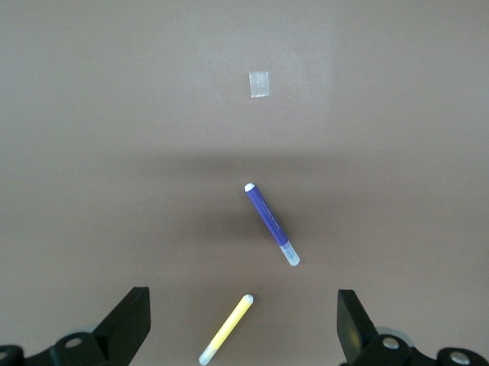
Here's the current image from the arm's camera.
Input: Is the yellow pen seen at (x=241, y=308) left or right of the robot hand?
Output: left
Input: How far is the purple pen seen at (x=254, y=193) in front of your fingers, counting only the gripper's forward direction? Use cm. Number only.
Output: 26.3
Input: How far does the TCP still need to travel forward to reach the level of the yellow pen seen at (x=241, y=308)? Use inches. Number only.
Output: 11.0
